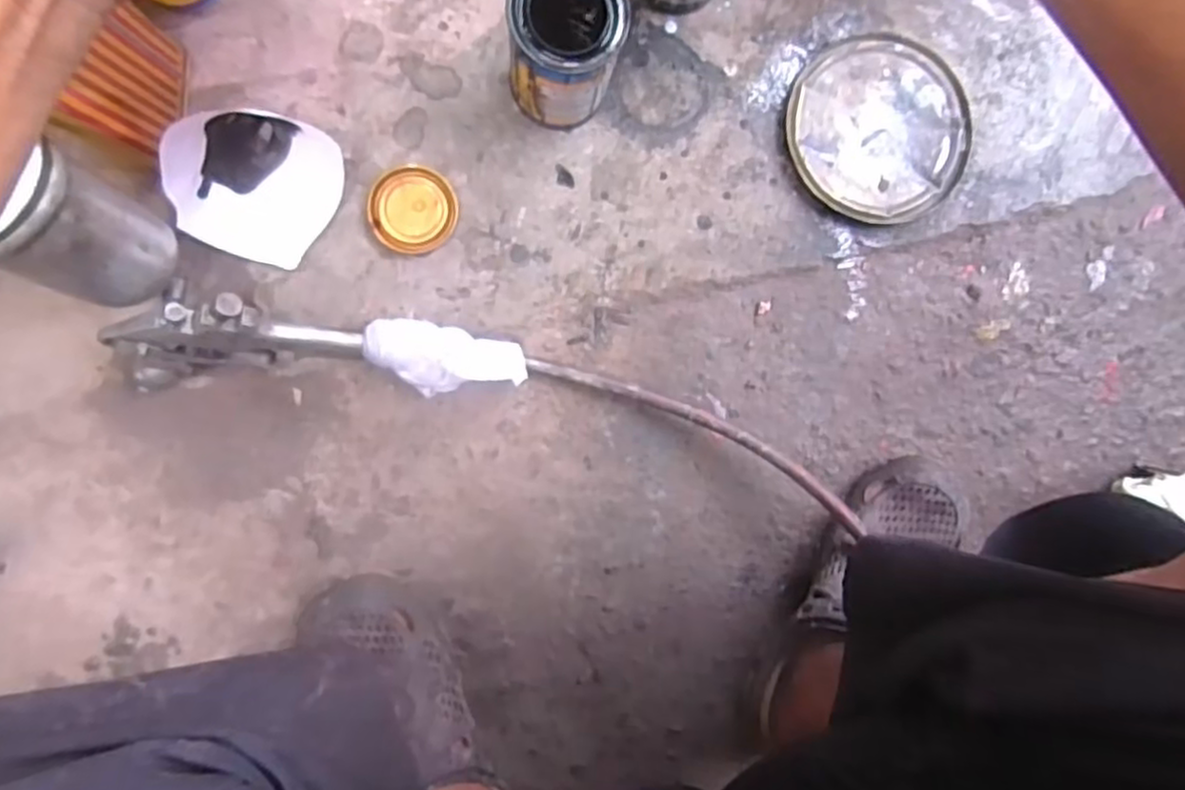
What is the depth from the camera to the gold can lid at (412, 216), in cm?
54.8
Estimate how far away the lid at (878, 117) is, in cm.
59.1
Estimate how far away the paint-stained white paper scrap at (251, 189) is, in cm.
50.3
